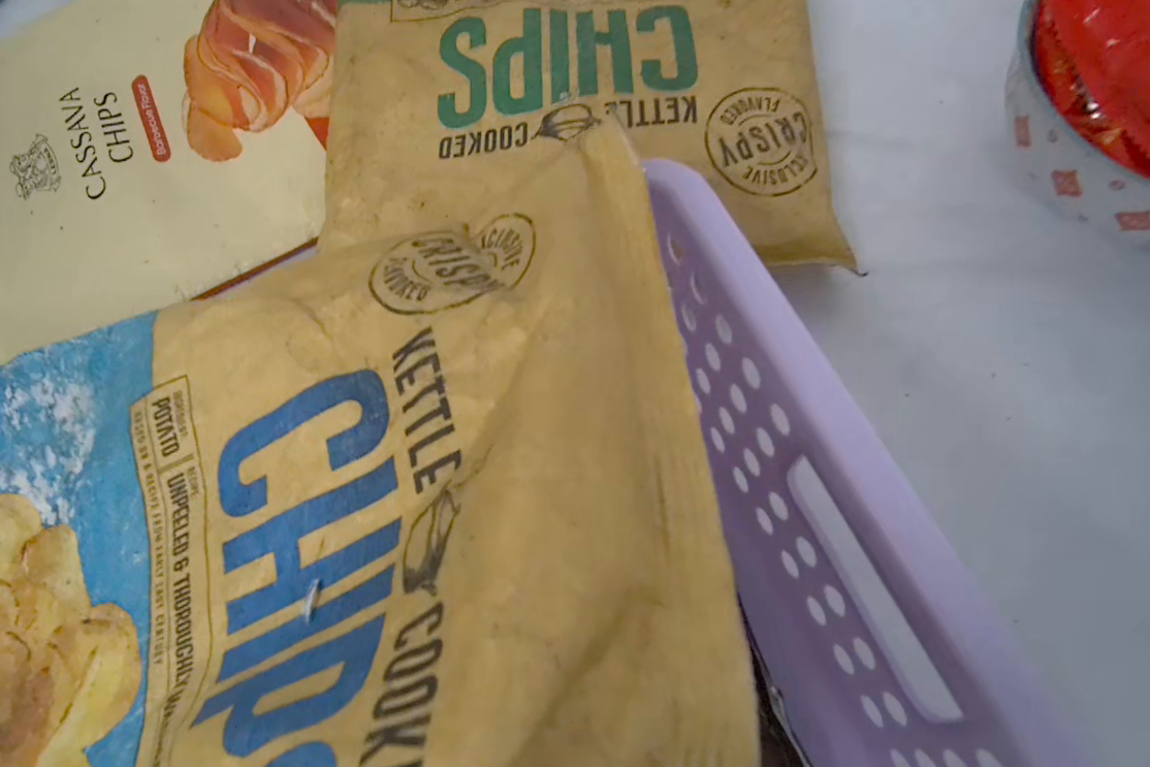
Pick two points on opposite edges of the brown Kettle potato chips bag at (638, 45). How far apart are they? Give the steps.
Actual size: about 21.0 cm
Endpoints: (340, 33), (811, 52)
Size in pixels = sqrt((811 - 340)^2 + (52 - 33)^2) = 471 px
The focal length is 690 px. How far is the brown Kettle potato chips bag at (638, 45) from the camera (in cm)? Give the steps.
Distance from the camera = focal length * actual size / size in pixels = 690 * 21.0 / 471 = 30.8 cm
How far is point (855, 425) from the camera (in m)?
0.17
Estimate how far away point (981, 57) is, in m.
0.29
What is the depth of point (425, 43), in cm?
31.9
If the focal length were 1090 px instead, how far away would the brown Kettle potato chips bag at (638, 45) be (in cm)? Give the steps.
Distance from the camera = focal length * actual size / size in pixels = 1090 * 21.0 / 471 = 48.6 cm
